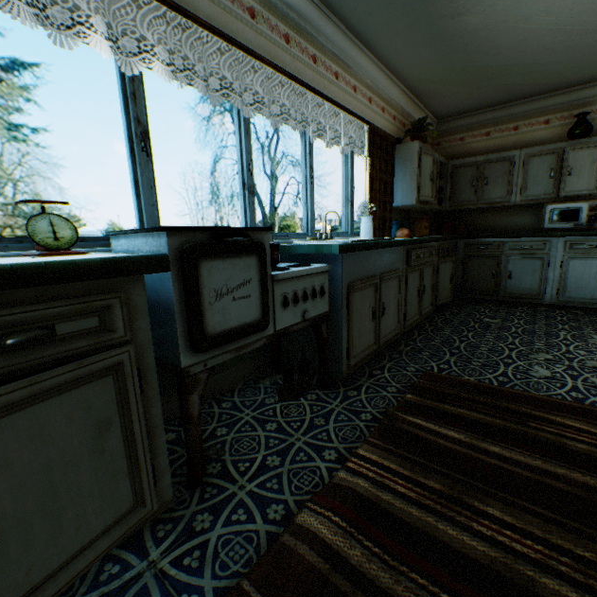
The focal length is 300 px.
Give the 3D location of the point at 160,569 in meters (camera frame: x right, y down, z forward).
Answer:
(-0.51, 1.00, 1.11)

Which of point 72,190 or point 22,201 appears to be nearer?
point 22,201

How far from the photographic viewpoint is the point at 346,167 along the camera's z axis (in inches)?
148

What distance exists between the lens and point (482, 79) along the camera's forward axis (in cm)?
415

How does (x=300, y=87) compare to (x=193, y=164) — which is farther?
(x=193, y=164)

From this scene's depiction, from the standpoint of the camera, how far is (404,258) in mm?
3298

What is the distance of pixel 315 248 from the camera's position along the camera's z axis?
7.45 ft

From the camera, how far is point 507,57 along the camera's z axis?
11.9 feet

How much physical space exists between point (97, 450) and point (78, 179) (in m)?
72.3

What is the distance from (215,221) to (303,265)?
239ft

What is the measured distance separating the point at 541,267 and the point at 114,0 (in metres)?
5.67

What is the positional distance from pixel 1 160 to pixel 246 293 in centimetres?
7152

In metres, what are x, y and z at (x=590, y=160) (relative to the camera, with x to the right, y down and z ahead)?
(4.13, -1.95, 4.28)

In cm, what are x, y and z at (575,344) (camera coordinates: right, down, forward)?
(284, 48, 311)

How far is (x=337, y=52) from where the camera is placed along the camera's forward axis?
309 cm

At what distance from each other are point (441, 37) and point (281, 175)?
7259 cm

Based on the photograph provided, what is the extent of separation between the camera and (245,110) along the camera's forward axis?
242 centimetres

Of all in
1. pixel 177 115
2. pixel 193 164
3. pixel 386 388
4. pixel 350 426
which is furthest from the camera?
pixel 193 164

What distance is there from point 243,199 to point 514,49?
3689 millimetres

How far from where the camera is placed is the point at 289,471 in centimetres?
156

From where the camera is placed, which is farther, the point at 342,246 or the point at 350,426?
the point at 342,246

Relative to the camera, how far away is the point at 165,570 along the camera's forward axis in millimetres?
1109

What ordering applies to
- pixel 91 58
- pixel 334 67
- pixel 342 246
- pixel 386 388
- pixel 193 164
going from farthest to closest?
pixel 193 164, pixel 91 58, pixel 334 67, pixel 386 388, pixel 342 246
